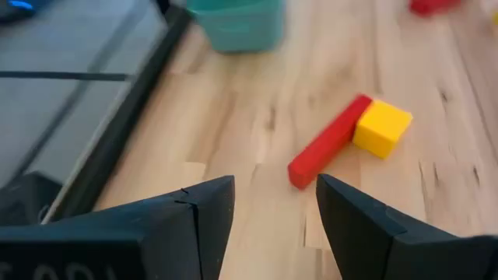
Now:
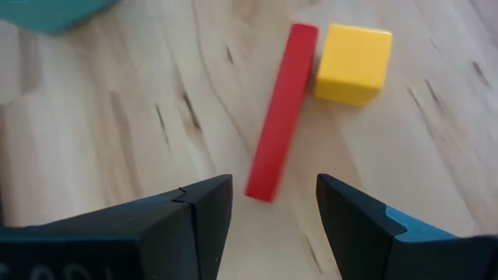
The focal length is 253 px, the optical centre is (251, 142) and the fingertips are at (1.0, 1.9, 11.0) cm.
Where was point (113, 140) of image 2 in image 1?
[220, 114]
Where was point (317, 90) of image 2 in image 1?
[355, 136]
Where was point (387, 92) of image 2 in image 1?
[402, 155]
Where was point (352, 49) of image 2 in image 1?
[384, 115]
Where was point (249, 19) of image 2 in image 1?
[332, 86]
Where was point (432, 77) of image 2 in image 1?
[439, 162]
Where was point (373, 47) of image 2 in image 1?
[398, 119]
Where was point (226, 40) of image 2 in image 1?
[312, 91]
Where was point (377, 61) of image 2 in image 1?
[397, 126]
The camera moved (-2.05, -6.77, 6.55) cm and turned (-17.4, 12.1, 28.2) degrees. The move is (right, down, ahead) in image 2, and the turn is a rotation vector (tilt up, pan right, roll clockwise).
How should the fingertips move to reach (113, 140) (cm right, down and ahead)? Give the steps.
Match in image 1: (220, 114)
Lens distortion: small
Corrected for the turn = (220, 114) rotated by (17.4, -12.1, -28.2) degrees = (129, 65)
Disparity in y = 65 − 140 = -75 px
Pixels from centre = 65 − 142 = -77 px
Depth = (focal length × move down − pixels from centre × move ahead) / disparity = (253 × (-6.77) − (-77) × 6.55) / (-75) = (-1712.81 − (-504.35)) / (-75) = -1208.46 / (-75) = 16.1 cm
Right of the camera = (x − centre x) × depth / focal length = (113 − 251) × 16.1 / 253 = -8.8 cm
Down from the camera = (y − centre y) × depth / focal length = (140 − 142) × 16.1 / 253 = -0.1 cm
From the fingertips = (right, down, depth) − fingertips = (-8.8, -0.1, 16.1) − (1.0, 1.9, 11.0) = (-9.8, -2.0, 5.1) cm
Between the fingers? no
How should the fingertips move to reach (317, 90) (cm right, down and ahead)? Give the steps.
Match in image 1: (355, 136)
Lens distortion: small
Corrected for the turn = (355, 136) rotated by (17.4, -12.1, -28.2) degrees = (270, 24)
Disparity in y = 24 − 90 = -66 px
Pixels from centre = 24 − 142 = -118 px
Depth = (focal length × move down − pixels from centre × move ahead) / disparity = (253 × (-6.77) − (-118) × 6.55) / (-66) = (-1712.81 − (-772.9)) / (-66) = -939.91 / (-66) = 14.2 cm
Right of the camera = (x − centre x) × depth / focal length = (317 − 251) × 14.2 / 253 = 3.7 cm
Down from the camera = (y − centre y) × depth / focal length = (90 − 142) × 14.2 / 253 = -2.9 cm
From the fingertips = (right, down, depth) − fingertips = (3.7, -2.9, 14.2) − (1.0, 1.9, 11.0) = (2.7, -4.8, 3.2) cm
Between the fingers? no
